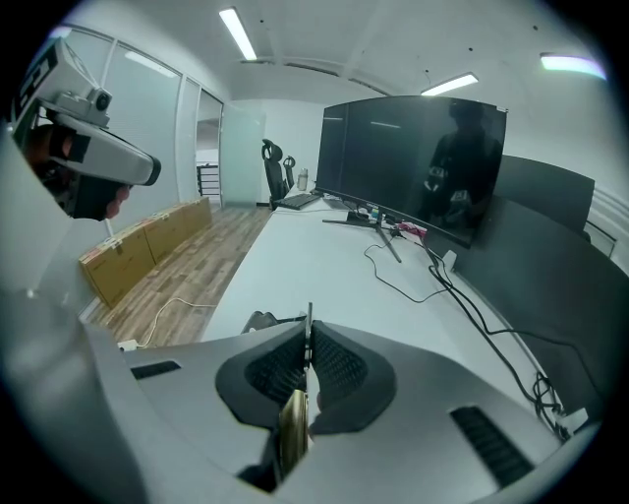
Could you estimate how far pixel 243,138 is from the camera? approx. 264.0 centimetres
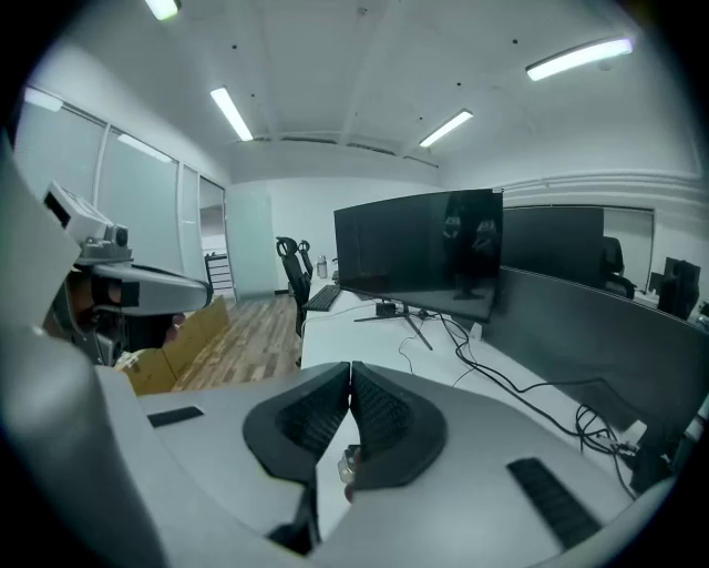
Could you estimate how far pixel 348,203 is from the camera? approx. 350.0 centimetres
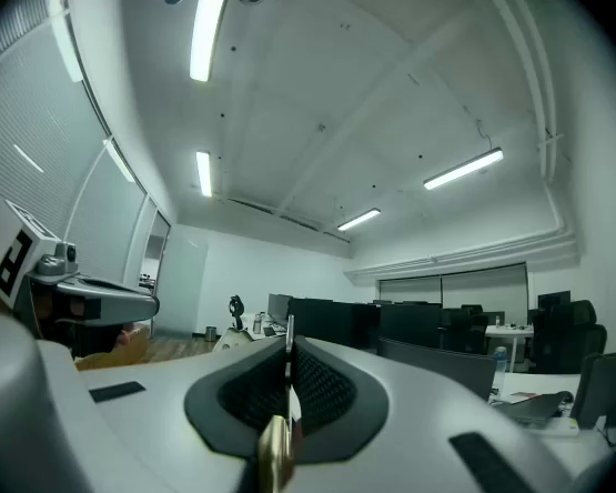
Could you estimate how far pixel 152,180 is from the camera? approx. 206.5 centimetres
